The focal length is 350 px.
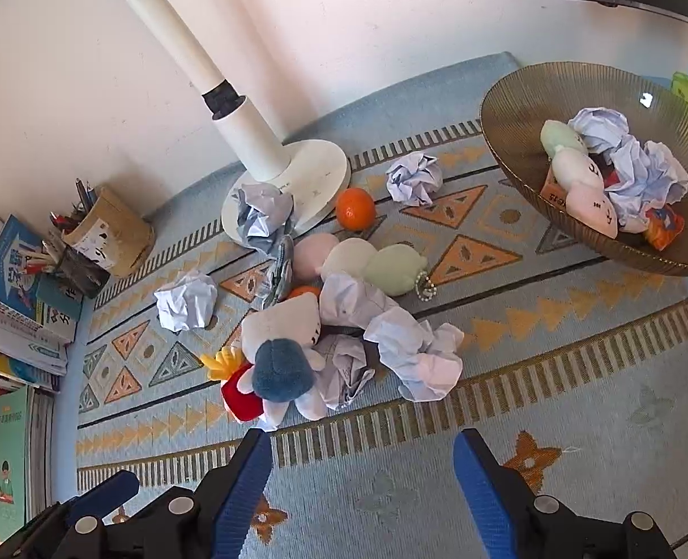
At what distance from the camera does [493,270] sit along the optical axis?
0.258 m

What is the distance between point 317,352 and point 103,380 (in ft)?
1.139

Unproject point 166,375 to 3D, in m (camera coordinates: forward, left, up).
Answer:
(0.327, 0.191, -0.094)

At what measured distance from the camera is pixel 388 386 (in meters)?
0.240

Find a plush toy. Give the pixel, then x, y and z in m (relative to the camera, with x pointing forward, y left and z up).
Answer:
(280, 363), at (0.194, 0.037, -0.048)

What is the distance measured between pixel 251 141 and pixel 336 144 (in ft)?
0.360

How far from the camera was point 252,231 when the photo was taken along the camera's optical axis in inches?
11.97

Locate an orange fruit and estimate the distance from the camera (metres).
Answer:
(356,208), 0.300 metres

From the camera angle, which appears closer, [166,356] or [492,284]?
[492,284]

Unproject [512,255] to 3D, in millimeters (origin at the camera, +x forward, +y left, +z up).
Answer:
(259, -134, 24)

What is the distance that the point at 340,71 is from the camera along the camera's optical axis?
0.374 m

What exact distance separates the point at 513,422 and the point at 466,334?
0.072 meters

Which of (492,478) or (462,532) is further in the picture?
(462,532)

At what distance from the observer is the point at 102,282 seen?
0.480 metres

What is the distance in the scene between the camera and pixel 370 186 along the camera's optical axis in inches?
13.89

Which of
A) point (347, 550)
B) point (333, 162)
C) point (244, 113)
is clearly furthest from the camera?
point (333, 162)

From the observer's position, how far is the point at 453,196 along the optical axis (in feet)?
1.015

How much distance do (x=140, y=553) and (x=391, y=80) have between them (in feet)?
1.564

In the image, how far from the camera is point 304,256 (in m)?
0.289
